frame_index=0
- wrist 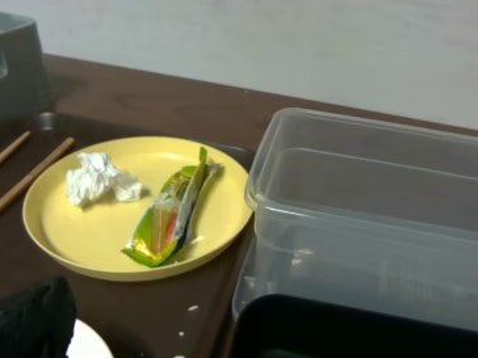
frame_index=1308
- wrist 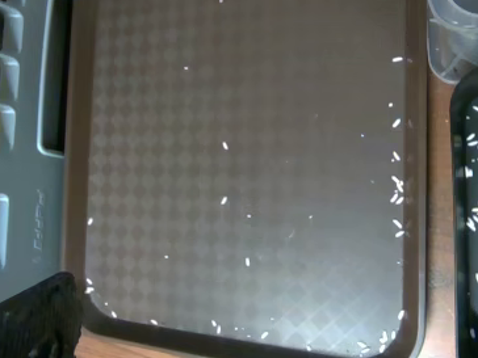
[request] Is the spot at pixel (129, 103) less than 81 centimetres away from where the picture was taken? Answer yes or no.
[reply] Yes
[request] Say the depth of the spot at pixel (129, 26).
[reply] 37.5 centimetres
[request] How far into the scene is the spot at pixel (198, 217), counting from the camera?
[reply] 34.3 centimetres
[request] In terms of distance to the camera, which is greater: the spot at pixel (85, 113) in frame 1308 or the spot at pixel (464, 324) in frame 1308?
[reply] The spot at pixel (85, 113) in frame 1308
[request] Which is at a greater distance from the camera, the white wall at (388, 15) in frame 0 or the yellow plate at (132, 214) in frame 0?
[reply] The white wall
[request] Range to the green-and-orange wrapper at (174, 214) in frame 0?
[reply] 34.9 centimetres
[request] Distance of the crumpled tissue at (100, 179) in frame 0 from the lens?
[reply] 36.8 centimetres
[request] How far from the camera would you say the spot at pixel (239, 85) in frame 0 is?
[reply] 62.0 centimetres
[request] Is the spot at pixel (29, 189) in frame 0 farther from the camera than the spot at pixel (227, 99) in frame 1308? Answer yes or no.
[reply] Yes
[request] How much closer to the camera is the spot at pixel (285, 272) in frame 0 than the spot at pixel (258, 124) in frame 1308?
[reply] 6.9 centimetres
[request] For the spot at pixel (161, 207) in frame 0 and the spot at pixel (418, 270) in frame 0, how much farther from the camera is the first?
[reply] 13.1 centimetres
